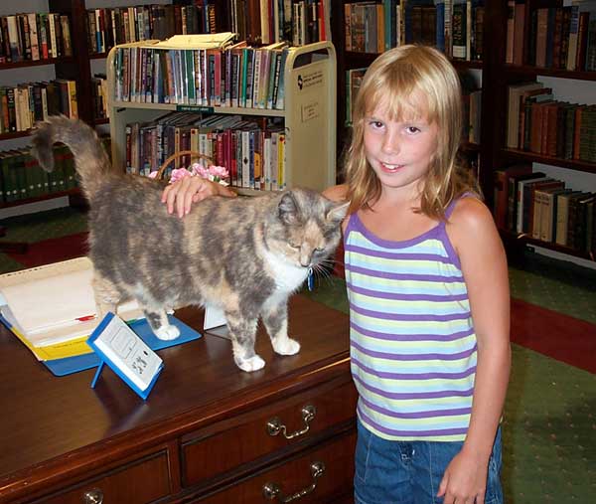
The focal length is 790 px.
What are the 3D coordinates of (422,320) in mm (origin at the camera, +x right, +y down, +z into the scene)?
(201, 111, 1280)

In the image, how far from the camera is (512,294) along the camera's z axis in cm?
365

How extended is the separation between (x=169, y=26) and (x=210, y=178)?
361 cm

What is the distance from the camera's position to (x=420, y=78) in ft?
4.00

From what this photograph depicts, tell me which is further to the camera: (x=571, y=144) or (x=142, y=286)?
(x=571, y=144)

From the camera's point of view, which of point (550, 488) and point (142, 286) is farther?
point (550, 488)

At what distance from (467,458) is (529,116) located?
2.94 m

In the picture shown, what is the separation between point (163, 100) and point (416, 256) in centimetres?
297

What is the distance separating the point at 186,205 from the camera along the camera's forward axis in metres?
1.40

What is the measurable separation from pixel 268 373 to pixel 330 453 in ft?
0.76

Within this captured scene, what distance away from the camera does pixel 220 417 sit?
1329 millimetres

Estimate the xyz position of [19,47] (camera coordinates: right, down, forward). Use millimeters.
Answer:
(-1648, -1210, 4691)

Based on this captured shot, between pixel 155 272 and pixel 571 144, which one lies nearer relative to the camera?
pixel 155 272

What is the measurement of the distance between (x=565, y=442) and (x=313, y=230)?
60.1 inches

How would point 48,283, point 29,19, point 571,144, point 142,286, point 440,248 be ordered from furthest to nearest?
1. point 29,19
2. point 571,144
3. point 48,283
4. point 142,286
5. point 440,248

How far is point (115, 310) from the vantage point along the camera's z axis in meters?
1.55

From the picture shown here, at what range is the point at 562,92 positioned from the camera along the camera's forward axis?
157 inches

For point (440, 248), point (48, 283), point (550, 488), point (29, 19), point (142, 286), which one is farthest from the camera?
point (29, 19)

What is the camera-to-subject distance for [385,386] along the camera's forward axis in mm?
1339

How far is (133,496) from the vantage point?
1.27m

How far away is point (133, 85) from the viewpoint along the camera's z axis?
158 inches

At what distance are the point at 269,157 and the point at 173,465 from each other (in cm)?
265

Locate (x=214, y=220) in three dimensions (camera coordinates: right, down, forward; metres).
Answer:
(-0.15, -0.06, 1.39)
